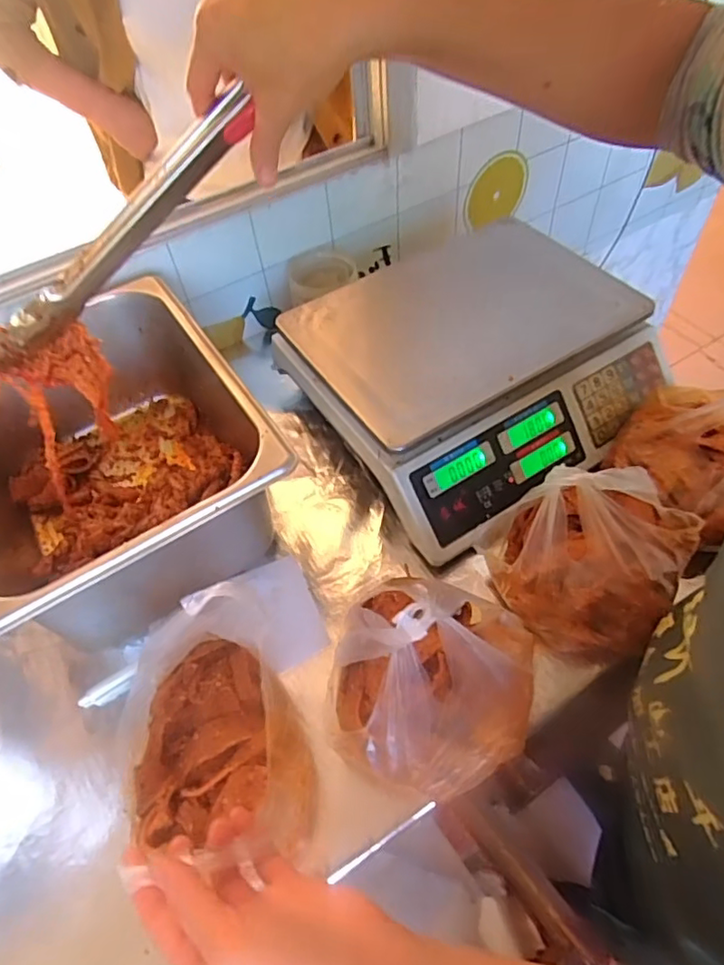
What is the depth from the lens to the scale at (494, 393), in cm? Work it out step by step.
Opposite edges: (356, 459), (622, 280)
Real size across the line of sight ≈ 33.9 cm
Apparent size = sqrt((622 - 356)^2 + (459 - 280)^2) = 321 px
Focal length ≈ 580 px
Distance from the camera = focal length * real size / apparent size = 580 * 33.9 / 321 = 61.3 cm
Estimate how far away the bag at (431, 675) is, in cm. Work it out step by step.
Opposite edges: (434, 580), (434, 800)
Real size across the line of sight ≈ 15.8 cm
Apparent size = 800 - 580 = 220 px
Distance from the camera = focal length * real size / apparent size = 580 * 15.8 / 220 = 41.7 cm
